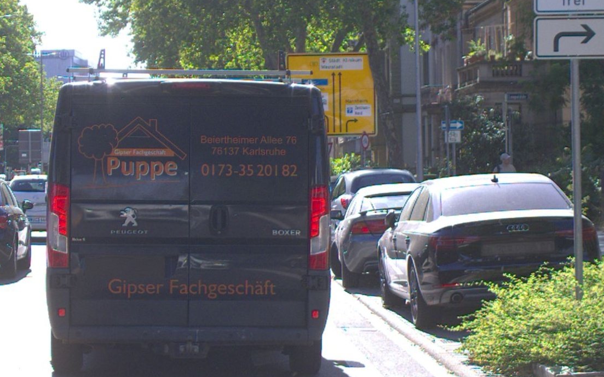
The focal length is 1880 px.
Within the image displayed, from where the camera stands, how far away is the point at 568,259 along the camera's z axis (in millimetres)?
17371

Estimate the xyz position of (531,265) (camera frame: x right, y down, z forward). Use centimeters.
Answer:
(210, 70, 1729)

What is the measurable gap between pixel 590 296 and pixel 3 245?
477 inches

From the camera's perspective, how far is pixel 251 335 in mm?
12844

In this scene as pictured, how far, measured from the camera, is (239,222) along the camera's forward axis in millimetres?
12768

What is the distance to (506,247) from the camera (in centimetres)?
1697

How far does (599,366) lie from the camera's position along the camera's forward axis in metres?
13.0

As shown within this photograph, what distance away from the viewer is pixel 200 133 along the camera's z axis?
42.1ft

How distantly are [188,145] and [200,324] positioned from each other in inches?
48.1

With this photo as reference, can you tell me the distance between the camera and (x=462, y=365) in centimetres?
1496

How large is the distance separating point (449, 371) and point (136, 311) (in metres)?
3.07

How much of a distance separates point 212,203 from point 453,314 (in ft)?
18.4

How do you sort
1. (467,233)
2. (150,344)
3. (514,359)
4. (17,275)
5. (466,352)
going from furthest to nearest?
(17,275) → (467,233) → (466,352) → (514,359) → (150,344)

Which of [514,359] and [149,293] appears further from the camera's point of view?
[514,359]

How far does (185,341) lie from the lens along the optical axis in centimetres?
1283

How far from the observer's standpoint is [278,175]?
12.9 meters

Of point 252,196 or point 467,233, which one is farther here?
point 467,233

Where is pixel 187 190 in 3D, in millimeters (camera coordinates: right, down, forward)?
(-780, 17, 12803)

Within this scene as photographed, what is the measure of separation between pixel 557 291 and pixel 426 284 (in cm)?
307

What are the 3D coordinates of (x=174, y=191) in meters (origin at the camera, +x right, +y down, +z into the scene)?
(-0.87, 0.02, 12.80)

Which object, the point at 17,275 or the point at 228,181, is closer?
the point at 228,181

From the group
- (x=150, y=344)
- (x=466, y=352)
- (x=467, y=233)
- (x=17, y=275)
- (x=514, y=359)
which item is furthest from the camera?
(x=17, y=275)

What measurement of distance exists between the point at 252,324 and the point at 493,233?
192 inches
